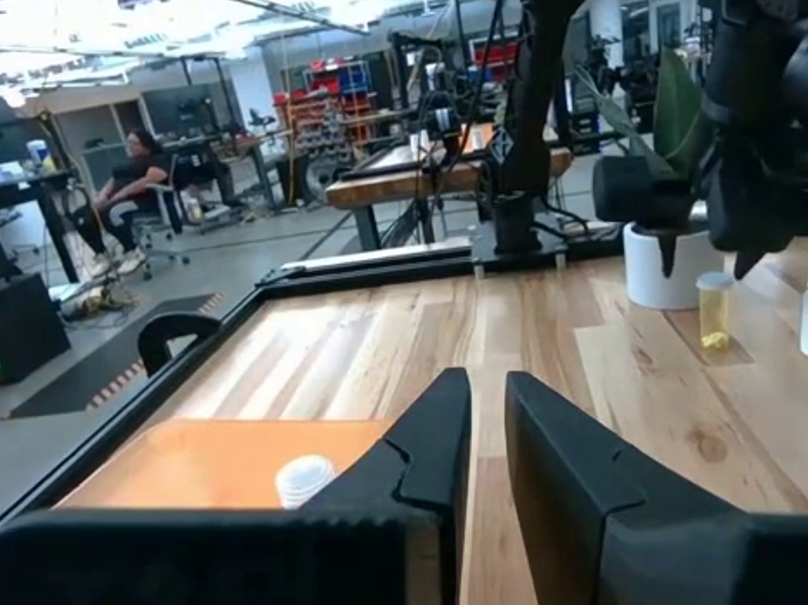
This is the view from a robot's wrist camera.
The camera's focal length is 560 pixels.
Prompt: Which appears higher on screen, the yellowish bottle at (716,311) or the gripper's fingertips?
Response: The yellowish bottle at (716,311) is higher in the photo.

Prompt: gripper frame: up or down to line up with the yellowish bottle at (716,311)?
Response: It's down.

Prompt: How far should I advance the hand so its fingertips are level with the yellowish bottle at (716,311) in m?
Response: 0.337 metres ahead.

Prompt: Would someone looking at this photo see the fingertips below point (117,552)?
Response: No.

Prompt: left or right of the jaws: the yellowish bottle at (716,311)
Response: Right!

